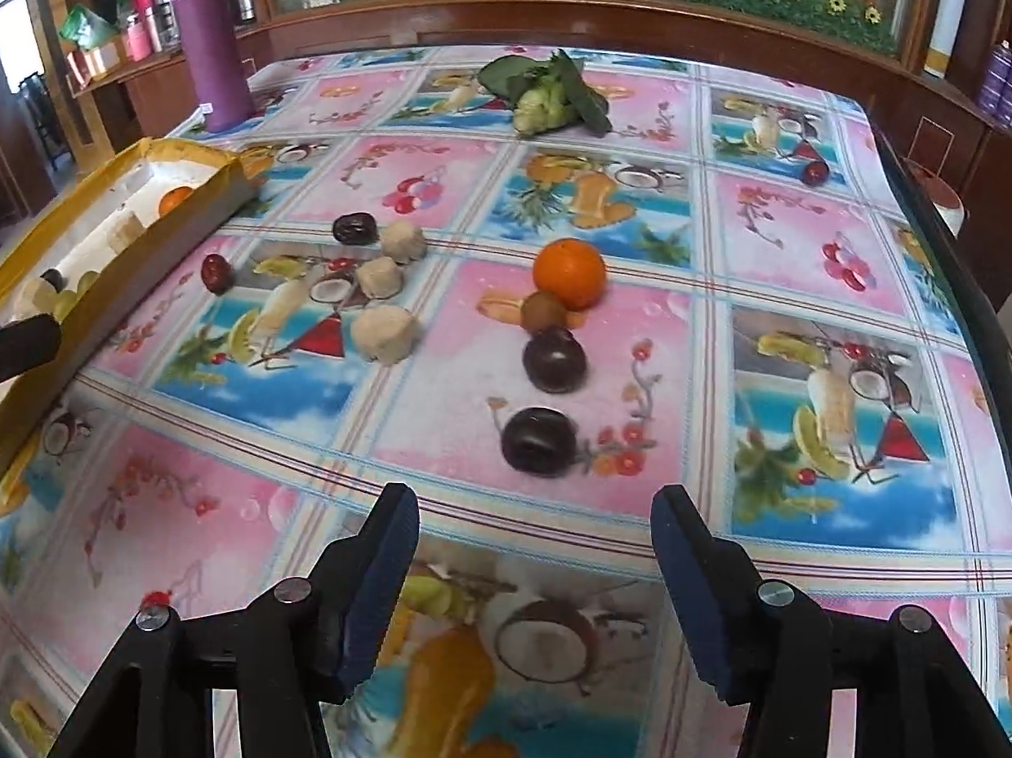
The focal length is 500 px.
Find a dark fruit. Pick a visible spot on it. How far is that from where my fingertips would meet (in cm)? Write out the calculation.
Where the fingertips would meet: pixel (533, 501), depth ≈ 12.9 cm
Dark fruit: pixel (535, 436), depth ≈ 17.9 cm
Ahead = object depth − fingertip depth = 17.9 − 12.9 = 5.0 cm
Right of the fingertips ≈ 0.1 cm
Down from the fingertips ≈ -1.1 cm
Straight-line distance = √(ahead² + right² + down²) = √(5.0² + 0.1² + (-1.1)²) = 5.1 cm
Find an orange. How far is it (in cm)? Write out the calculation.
Pixel: (567, 269)
Edges: (540, 251), (604, 292)
Span in the image = √((604 − 540)² + (292 − 251)²) = 76 px
True span ≈ 3.6 cm
Depth = focal length × true span / span in the image = 500 × 3.6 / 76 = 23.7 cm
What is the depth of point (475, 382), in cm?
21.9
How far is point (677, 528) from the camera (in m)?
0.095
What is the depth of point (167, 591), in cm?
15.0
